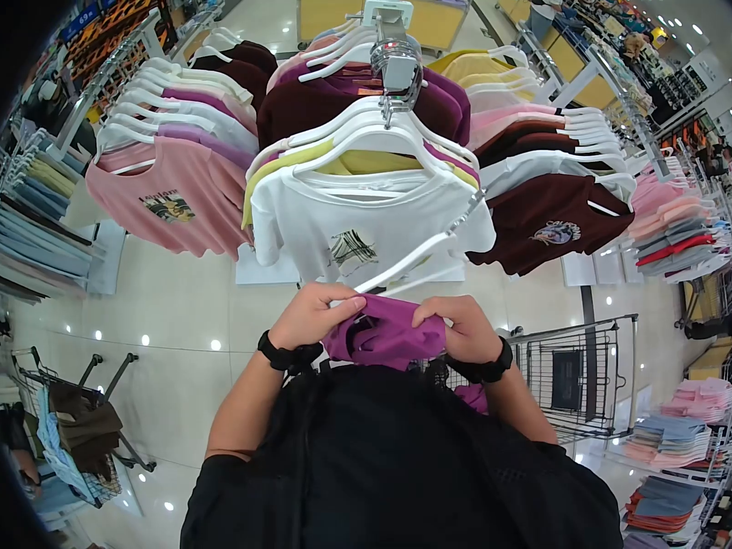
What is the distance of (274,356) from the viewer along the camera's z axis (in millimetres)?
363

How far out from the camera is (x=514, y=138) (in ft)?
1.691

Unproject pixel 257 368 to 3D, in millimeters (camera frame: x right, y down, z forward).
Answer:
(-151, 127, 351)

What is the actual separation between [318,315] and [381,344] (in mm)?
96

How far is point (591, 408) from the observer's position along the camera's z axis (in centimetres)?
153.1

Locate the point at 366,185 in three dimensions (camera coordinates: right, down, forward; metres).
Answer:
(-0.001, -0.139, 0.427)

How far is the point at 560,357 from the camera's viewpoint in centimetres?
94.2

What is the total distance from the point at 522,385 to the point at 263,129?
0.663 m

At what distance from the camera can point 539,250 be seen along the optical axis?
78.1 centimetres

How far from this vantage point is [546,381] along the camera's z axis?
1005 mm

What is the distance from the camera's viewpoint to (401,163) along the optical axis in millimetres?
412

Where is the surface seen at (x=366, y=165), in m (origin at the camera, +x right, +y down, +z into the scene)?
(-0.003, -0.164, 0.404)

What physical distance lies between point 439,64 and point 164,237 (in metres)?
1.150

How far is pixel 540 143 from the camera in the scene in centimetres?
48.4

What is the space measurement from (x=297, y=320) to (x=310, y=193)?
19.0 centimetres

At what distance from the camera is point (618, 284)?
1744 millimetres

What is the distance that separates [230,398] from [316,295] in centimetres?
20.5
